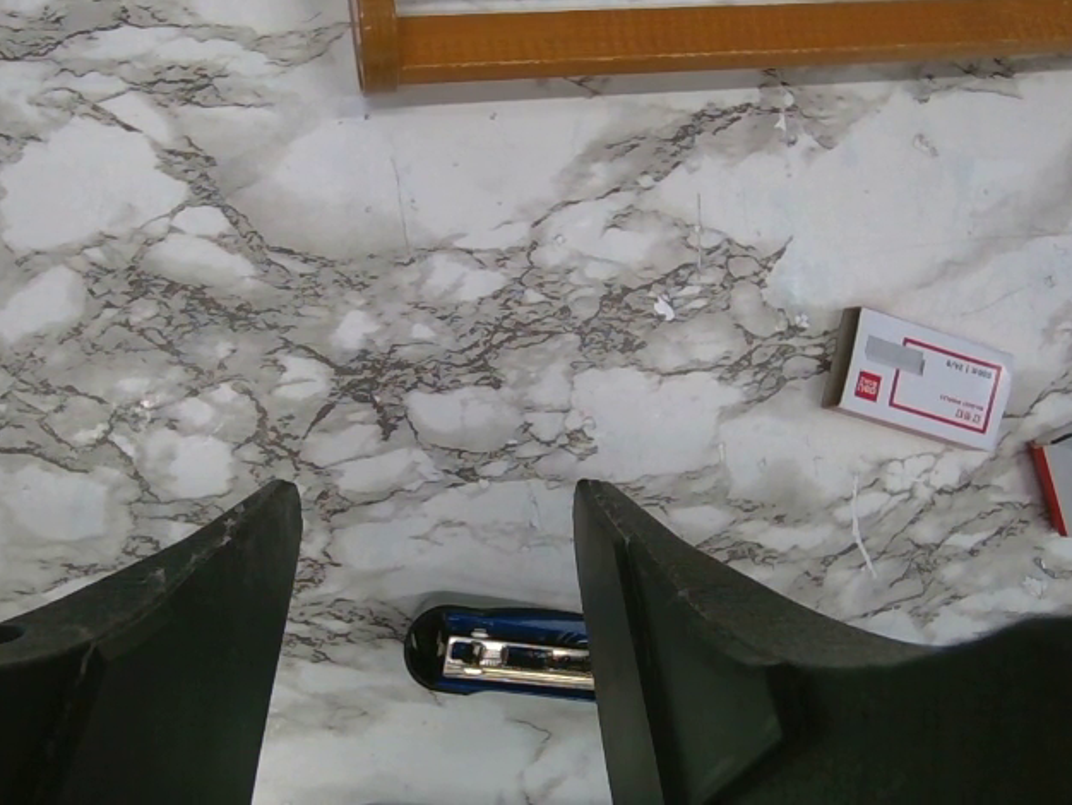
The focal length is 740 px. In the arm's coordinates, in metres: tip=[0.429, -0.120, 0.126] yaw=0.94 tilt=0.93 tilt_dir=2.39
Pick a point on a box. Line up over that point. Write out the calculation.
Box: at (920, 381)
Going straight down, the gripper lands at: (400, 473)
Offset right in the picture ≈ 0.194 m
Offset up in the picture ≈ 0.034 m
Picture right, in the arm's axes = (cos(yaw), sin(yaw)) = (cos(0.94), sin(0.94)) = (0.590, 0.808)
Picture up, in the arm's axes = (-sin(yaw), cos(yaw)) = (-0.808, 0.590)
Move = offset right × picture right + offset up × picture up = 0.194 × (0.590, 0.808) + 0.034 × (-0.808, 0.590) = (0.087, 0.177) m
Goal = tip + move = (0.429, -0.120) + (0.087, 0.177) = (0.516, 0.057) m
Distance to move = √(0.087² + 0.177²) = 0.197 m
Lined up before moving (within 0.02 m)? 0.197 ≥ 0.02, so no
